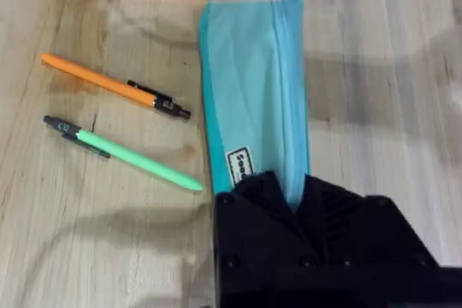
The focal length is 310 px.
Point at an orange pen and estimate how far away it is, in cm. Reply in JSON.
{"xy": [135, 91], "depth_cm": 27.4}
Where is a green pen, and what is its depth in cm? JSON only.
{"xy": [101, 145], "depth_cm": 25.8}
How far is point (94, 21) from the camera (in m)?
0.301
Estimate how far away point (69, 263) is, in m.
0.239
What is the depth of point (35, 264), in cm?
23.7
